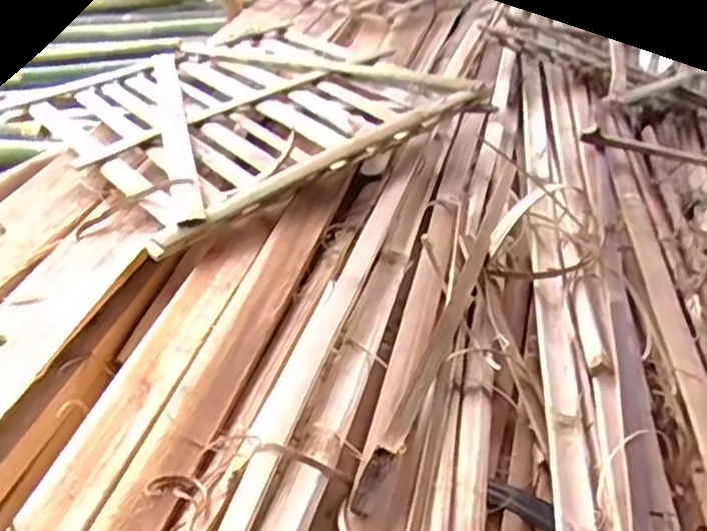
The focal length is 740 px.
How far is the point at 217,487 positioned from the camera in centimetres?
55.6

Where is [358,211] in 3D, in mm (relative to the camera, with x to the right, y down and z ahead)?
(5, -61, 833)

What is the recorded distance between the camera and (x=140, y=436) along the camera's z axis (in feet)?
1.924

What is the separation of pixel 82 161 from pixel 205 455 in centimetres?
47.4

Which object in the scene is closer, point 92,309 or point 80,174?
point 92,309

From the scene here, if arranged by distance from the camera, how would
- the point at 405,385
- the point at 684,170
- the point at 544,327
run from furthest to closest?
the point at 684,170 > the point at 544,327 > the point at 405,385

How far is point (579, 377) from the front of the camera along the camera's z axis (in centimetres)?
69.2

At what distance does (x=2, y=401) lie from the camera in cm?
60.0

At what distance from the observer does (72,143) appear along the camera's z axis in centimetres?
93.5

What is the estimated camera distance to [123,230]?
799mm

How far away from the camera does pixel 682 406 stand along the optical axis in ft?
2.230

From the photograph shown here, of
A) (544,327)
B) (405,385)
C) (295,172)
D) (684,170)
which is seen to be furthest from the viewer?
(684,170)

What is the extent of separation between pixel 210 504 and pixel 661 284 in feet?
1.707

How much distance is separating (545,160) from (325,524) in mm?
593

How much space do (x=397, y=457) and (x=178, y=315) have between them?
0.251 m

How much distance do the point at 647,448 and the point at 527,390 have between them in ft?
0.365

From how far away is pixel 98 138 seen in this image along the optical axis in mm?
940

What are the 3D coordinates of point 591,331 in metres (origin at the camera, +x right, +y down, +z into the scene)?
(0.232, 0.064, 0.720)

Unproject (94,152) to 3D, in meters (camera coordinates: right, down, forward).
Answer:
(-0.318, -0.139, 0.906)

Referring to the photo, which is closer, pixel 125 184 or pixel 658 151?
pixel 125 184

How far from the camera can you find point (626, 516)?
1.863 ft

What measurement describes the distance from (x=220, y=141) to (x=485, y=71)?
1.486 ft

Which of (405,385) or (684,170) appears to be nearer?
(405,385)
